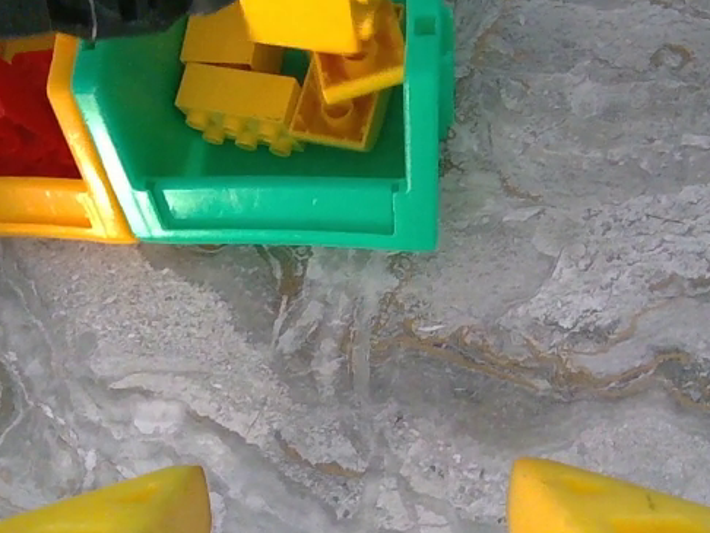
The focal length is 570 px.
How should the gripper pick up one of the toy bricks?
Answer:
Reach in from above and pinch it by opposite sides
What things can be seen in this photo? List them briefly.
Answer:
Two plastic bins, toy bricks, a stone-patterned surface, yellow gripper fingers, and something dark at the top edge
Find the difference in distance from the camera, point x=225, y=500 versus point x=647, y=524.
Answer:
16.4 cm
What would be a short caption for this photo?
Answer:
Gripper view of toy bricks sorted by colour in bins
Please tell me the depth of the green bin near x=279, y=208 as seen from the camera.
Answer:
20.7 cm
